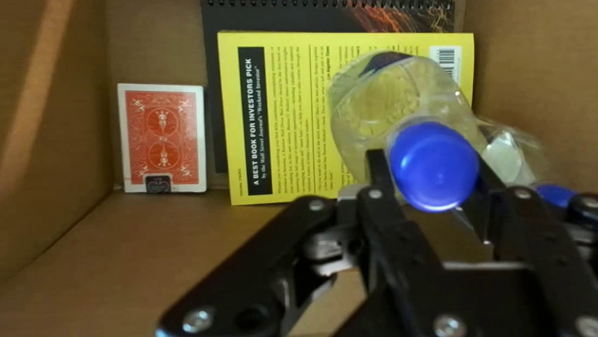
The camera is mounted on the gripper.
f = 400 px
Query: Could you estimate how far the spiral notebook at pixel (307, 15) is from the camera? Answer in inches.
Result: 13.4 in
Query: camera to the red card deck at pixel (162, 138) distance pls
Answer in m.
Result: 0.334 m
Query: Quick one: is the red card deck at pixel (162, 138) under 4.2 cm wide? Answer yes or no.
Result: no
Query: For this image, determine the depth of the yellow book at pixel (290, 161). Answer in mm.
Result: 333 mm
